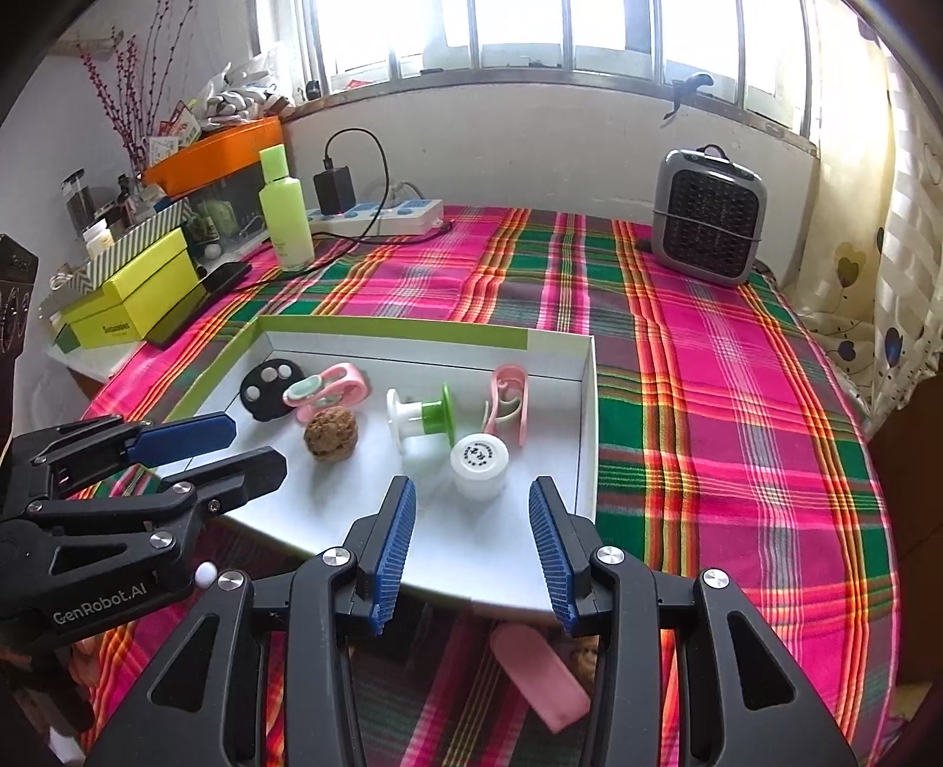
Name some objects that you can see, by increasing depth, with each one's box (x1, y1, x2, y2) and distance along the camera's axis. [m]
1. white shallow box: [160, 316, 598, 620], 0.148 m
2. white round container: [450, 434, 509, 503], 0.160 m
3. green white plastic spool: [387, 384, 456, 454], 0.174 m
4. pink plastic clip: [482, 365, 528, 447], 0.190 m
5. pink plastic clip: [283, 363, 369, 425], 0.201 m
6. black round object: [239, 359, 307, 422], 0.202 m
7. gray portable heater: [652, 145, 767, 286], 0.258 m
8. light green bottle: [259, 145, 314, 271], 0.317 m
9. orange lidded storage box: [143, 116, 284, 199], 0.364 m
10. white power strip: [308, 199, 444, 237], 0.393 m
11. black power adapter: [314, 157, 356, 215], 0.418 m

